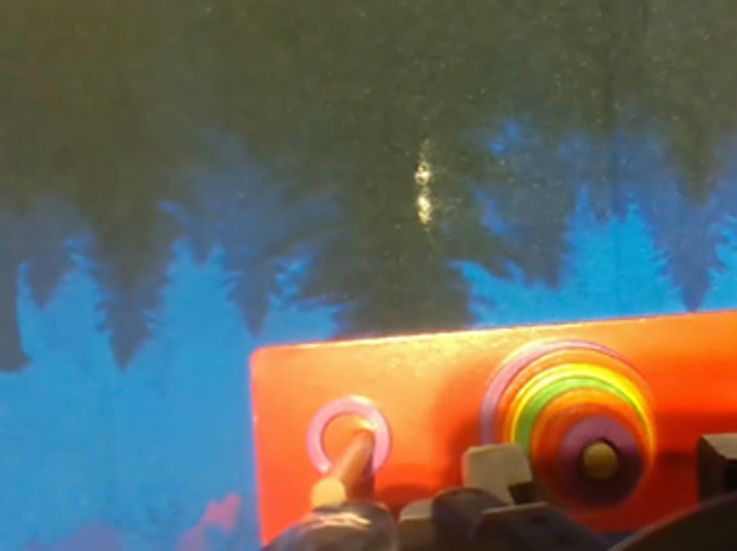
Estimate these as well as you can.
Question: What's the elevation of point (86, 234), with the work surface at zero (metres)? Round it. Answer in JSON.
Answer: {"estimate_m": 0.00}

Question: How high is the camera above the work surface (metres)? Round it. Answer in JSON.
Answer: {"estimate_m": 0.29}

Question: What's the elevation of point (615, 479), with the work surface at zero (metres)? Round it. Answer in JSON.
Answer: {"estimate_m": 0.06}

